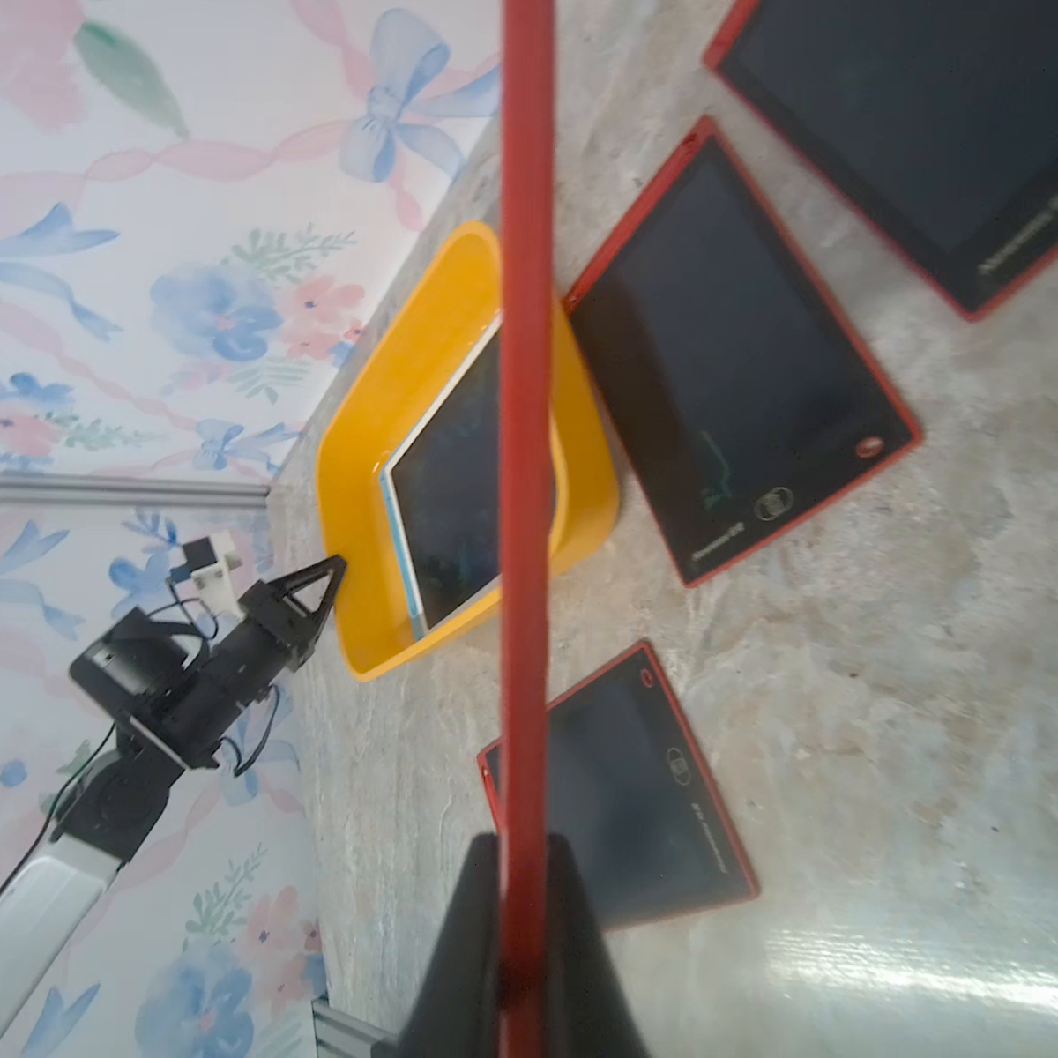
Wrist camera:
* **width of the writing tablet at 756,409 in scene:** 14.7 cm.
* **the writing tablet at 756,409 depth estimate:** 33.3 cm.
